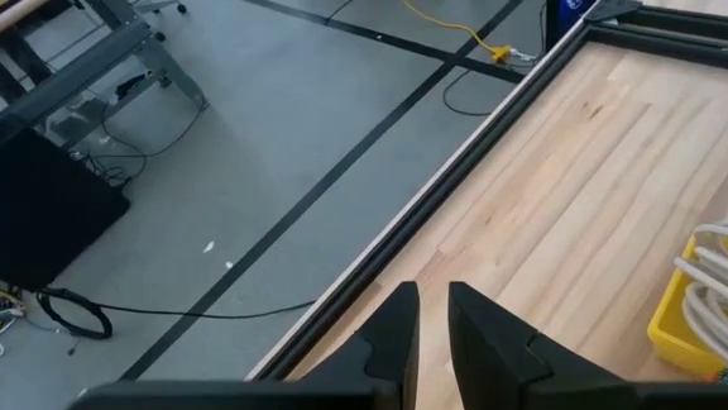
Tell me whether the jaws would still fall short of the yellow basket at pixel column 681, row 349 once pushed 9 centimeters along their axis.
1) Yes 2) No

1

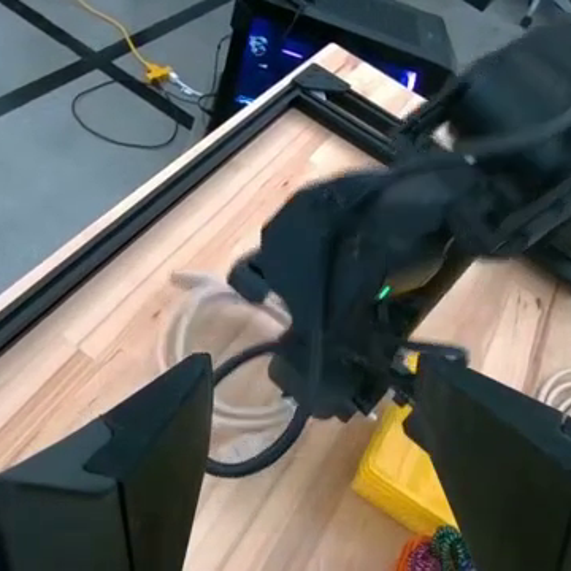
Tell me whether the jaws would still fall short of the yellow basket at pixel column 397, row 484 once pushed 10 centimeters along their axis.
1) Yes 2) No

1

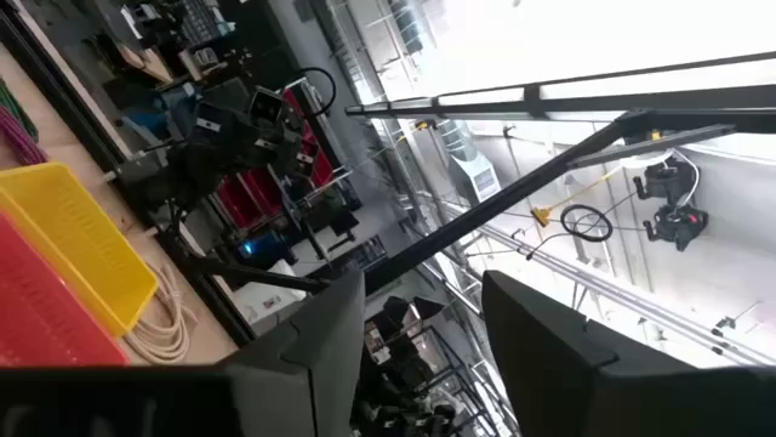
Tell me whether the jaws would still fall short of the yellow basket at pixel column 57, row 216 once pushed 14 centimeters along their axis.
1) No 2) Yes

2

